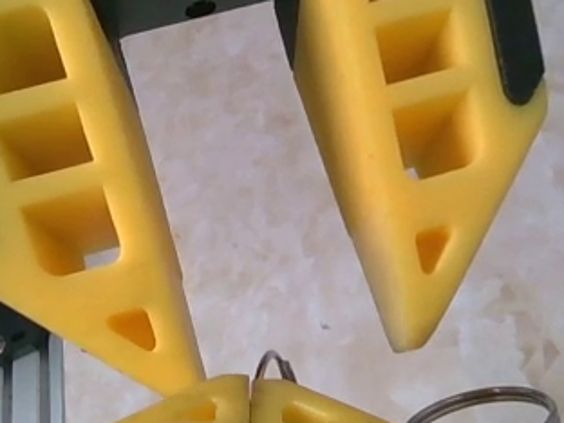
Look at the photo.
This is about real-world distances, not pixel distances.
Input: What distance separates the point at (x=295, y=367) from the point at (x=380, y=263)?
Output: Roughly 318 mm
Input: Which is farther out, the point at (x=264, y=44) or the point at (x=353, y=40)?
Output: The point at (x=264, y=44)
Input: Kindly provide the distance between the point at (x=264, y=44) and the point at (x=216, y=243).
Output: Roughly 183 mm
